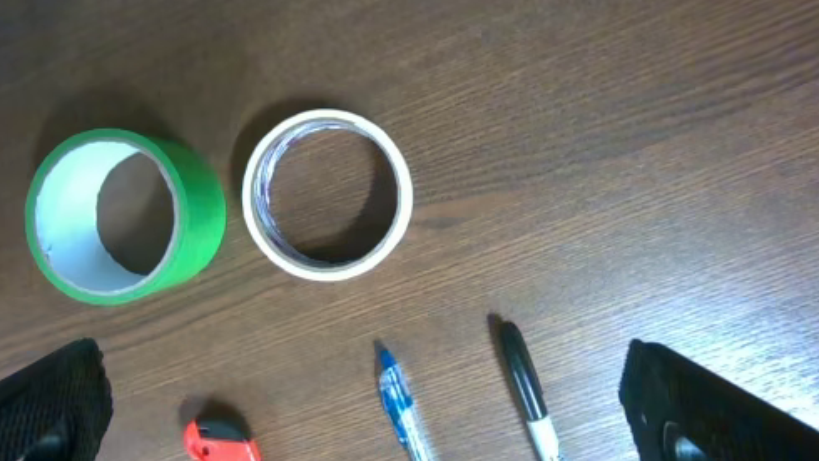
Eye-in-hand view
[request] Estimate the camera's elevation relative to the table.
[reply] 30.7 cm
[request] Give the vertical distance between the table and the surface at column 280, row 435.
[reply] 0.0 cm
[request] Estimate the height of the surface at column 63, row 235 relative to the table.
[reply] 3.2 cm
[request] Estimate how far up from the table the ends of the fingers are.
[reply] 21.1 cm
